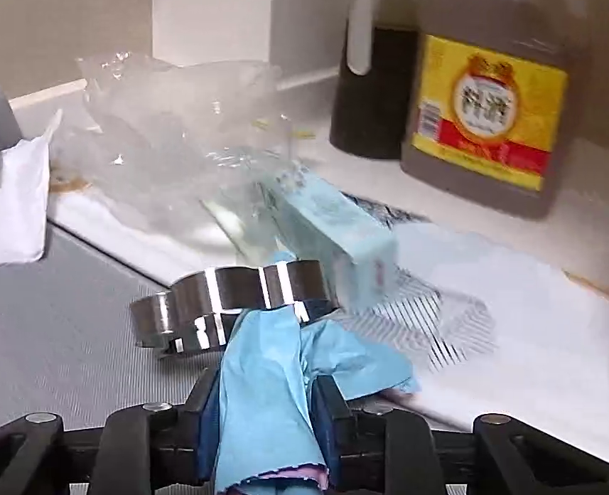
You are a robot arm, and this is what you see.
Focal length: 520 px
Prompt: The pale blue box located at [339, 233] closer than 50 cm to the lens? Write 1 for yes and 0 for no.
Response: 1

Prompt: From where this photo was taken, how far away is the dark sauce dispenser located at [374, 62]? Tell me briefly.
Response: Looks like 42.8 cm.

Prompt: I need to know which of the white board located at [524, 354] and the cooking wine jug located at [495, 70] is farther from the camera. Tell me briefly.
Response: It would be the cooking wine jug.

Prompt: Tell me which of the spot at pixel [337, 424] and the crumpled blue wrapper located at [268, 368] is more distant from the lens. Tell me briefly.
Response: The crumpled blue wrapper located at [268, 368] lies farther out.

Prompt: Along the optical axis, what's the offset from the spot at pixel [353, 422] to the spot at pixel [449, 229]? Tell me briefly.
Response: Looks like 22.2 cm.

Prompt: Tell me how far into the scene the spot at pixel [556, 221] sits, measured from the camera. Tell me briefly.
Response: I'd estimate 40.2 cm.

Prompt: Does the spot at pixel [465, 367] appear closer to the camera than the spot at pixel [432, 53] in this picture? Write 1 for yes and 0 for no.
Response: 1

